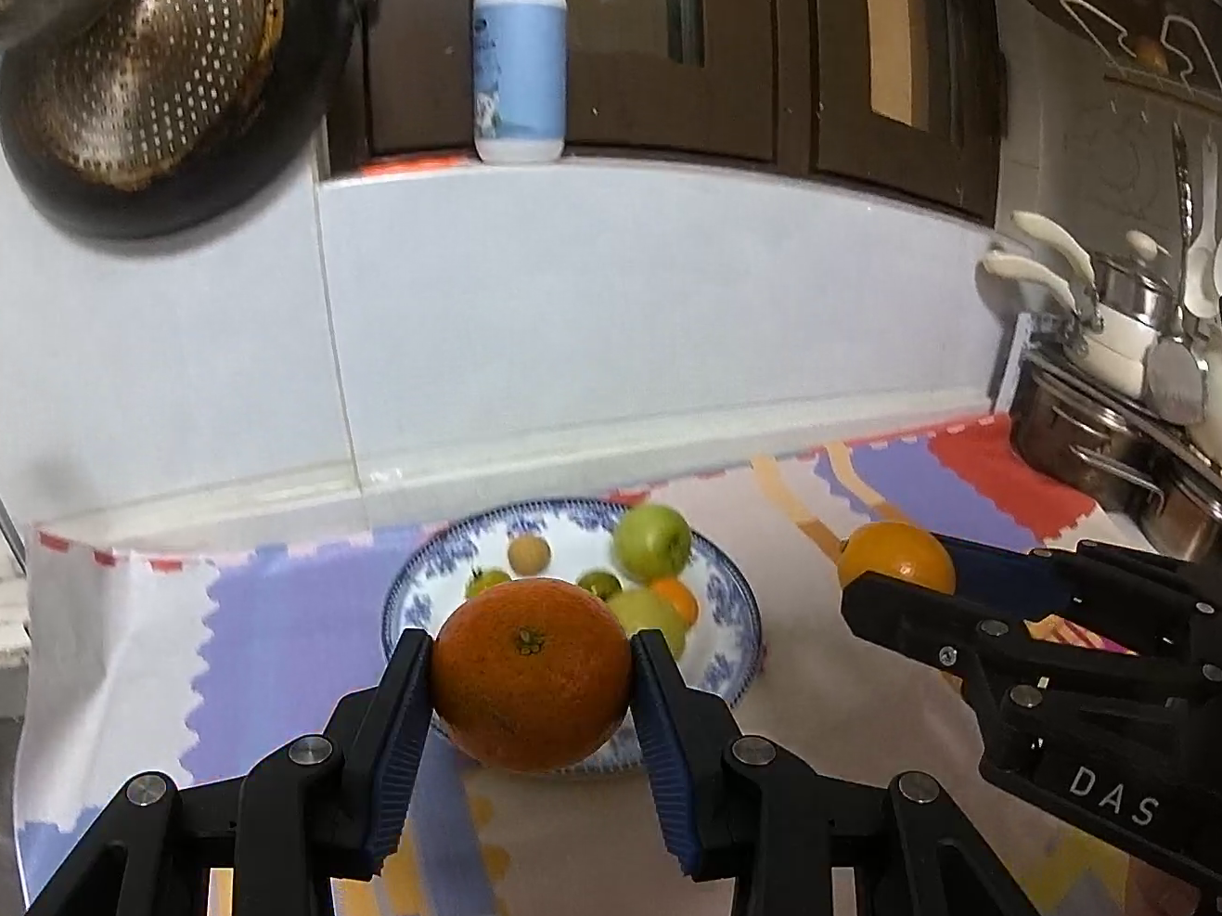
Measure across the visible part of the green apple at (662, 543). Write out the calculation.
Physical span ≈ 4.8 cm
Opposite edges: (613, 543), (691, 543)
Span in pixels = 691 - 613 = 78 px
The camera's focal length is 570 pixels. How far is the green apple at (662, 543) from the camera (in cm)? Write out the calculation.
Depth = focal length · physical span / span in pixels = 570 · 4.8 / 78 = 35.1 cm
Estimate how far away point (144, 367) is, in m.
0.298
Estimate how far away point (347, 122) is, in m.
0.313
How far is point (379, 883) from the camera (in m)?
0.196
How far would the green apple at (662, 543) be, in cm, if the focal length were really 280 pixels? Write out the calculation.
Depth = focal length · physical span / span in pixels = 280 · 4.8 / 78 = 17.2 cm
